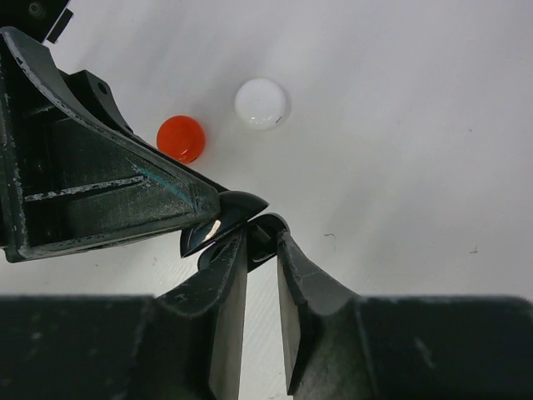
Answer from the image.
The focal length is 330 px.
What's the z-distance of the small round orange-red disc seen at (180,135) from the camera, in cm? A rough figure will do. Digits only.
32

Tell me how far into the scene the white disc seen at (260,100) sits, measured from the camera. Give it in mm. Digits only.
306

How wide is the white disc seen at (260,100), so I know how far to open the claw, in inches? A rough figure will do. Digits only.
2

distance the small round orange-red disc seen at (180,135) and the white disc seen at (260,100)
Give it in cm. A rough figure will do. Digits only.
9

